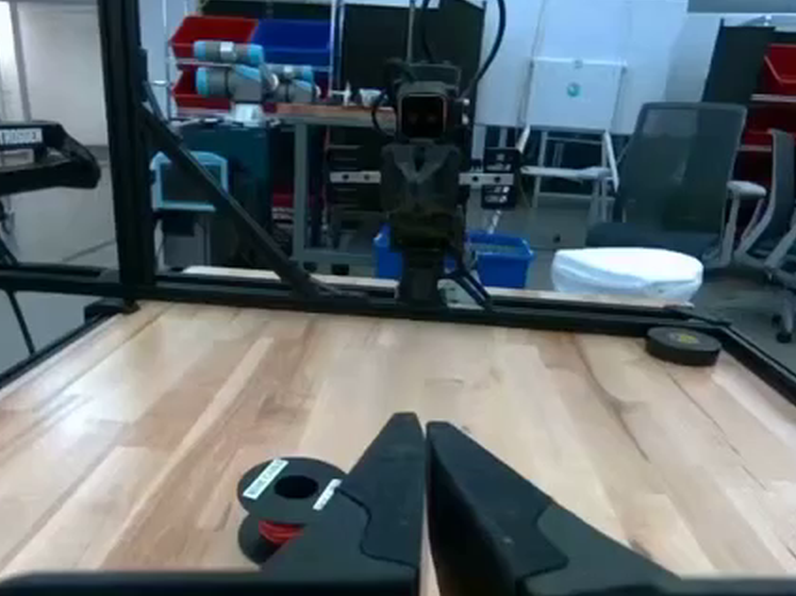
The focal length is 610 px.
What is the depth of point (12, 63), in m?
4.274
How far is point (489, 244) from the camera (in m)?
2.233
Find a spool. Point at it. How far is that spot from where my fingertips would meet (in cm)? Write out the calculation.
Where the fingertips would meet: pixel (426, 443), depth ≈ 10.9 cm
Spool: pixel (285, 487), depth ≈ 36.2 cm
Ahead = object depth − fingertip depth = 36.2 − 10.9 = 25.3 cm
Right of the fingertips ≈ -5.9 cm
Down from the fingertips ≈ 6.9 cm
Straight-line distance = √(ahead² + right² + down²) = √(25.3² + (-5.9)² + 6.9²) = 26.9 cm
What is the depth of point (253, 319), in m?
0.723
